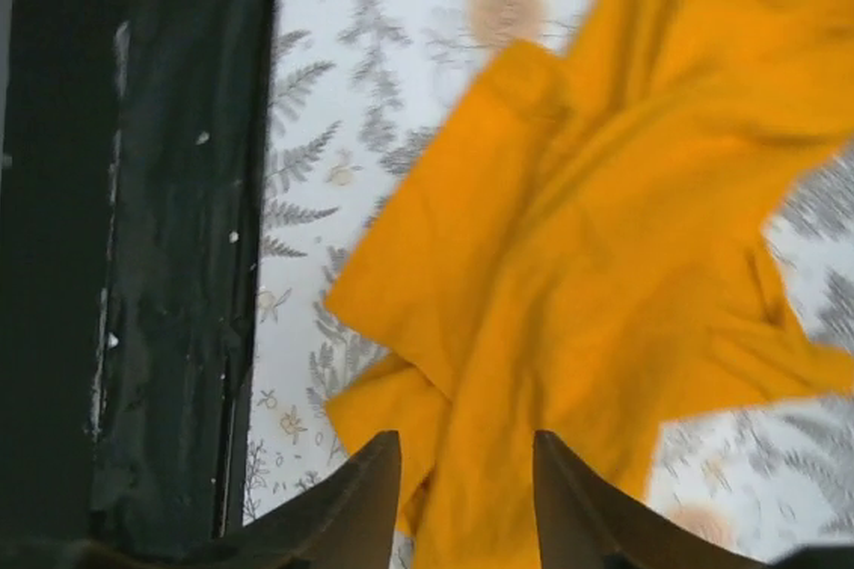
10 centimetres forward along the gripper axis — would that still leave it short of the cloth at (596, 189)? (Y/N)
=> Y
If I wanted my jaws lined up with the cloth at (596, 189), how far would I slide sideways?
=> right by 2.4 inches
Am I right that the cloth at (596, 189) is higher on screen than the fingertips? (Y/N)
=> Y
